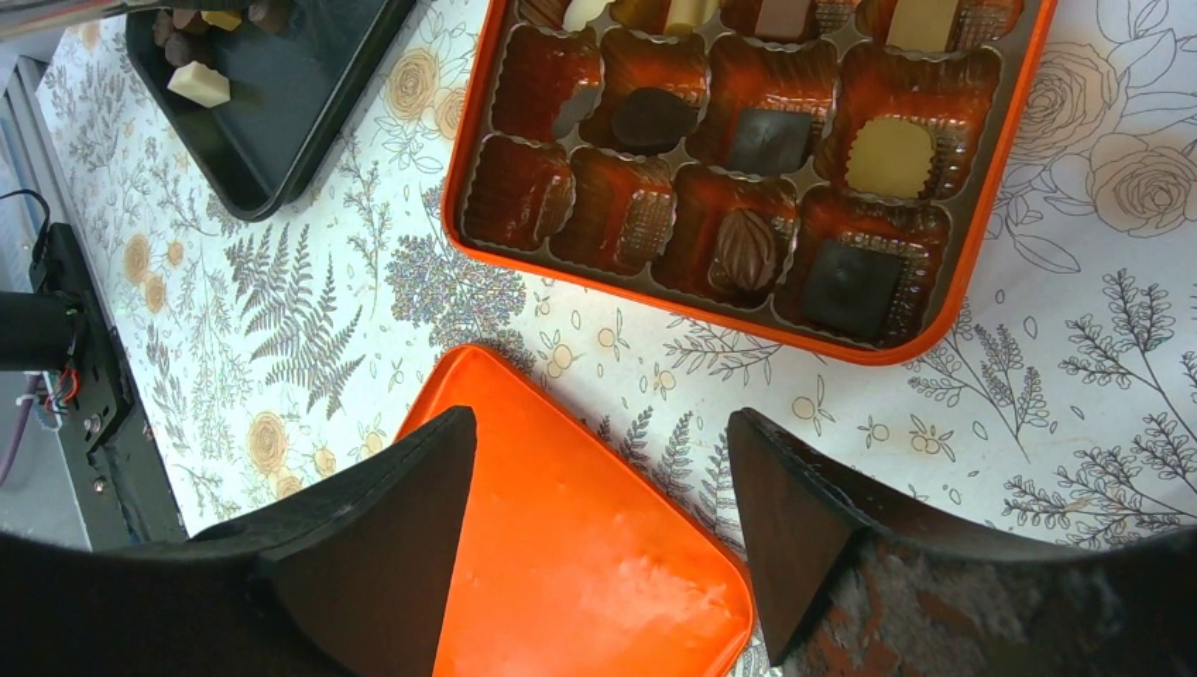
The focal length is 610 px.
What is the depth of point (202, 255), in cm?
42.8
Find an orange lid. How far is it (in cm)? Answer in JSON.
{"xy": [600, 591], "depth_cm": 26.3}
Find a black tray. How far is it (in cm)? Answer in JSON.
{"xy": [297, 71], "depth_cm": 38.1}
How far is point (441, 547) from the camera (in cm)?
11.8
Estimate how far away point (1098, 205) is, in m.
0.188
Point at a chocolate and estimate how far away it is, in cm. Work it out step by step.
Pixel: (654, 119)
Edges: (631, 151), (673, 93)
Size in the image = √((673 - 631)² + (151 - 93)²) = 72 px
Actual size ≈ 2.8 cm
Distance = focal length · actual size / size in the image = 610 · 2.8 / 72 = 23.7 cm
